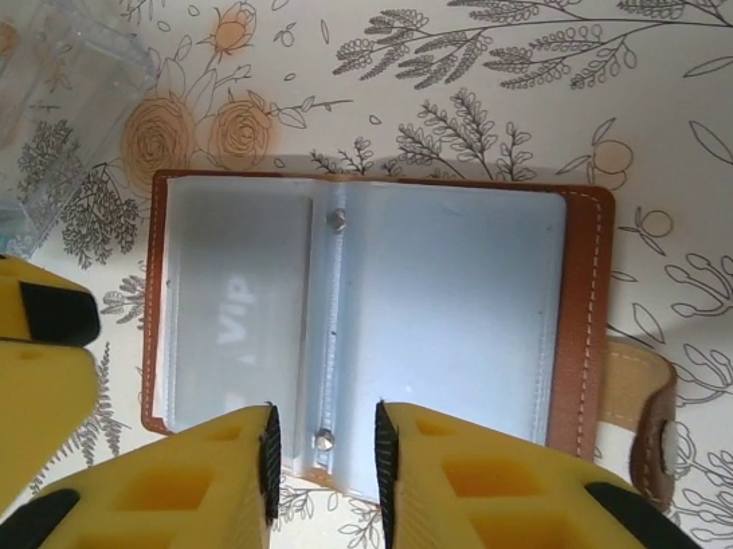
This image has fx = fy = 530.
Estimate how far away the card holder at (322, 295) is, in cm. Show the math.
Actual span ≈ 10.0 cm
Opposite edges: (370, 498), (382, 180)
Span in the image = √((382 - 370)² + (498 - 180)²) = 318 px
Distance = focal length · actual span / span in the image = 530 · 10.0 / 318 = 16.7 cm
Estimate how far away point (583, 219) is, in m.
0.137
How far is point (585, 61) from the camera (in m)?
0.140
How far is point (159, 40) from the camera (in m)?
0.209
